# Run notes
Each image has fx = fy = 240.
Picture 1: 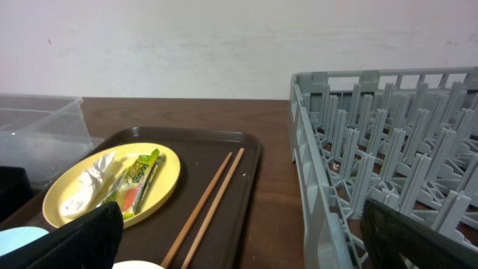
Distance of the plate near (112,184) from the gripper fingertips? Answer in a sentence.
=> From the end effector fingertips to the plate near (112,184) it is 32 centimetres.
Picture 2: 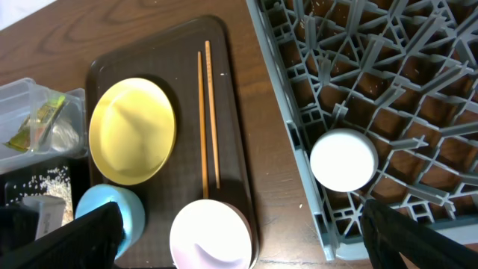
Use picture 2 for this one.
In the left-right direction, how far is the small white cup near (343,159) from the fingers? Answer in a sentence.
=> Lining my fingers up with the small white cup near (343,159) takes a sideways move of 10 centimetres to the right.
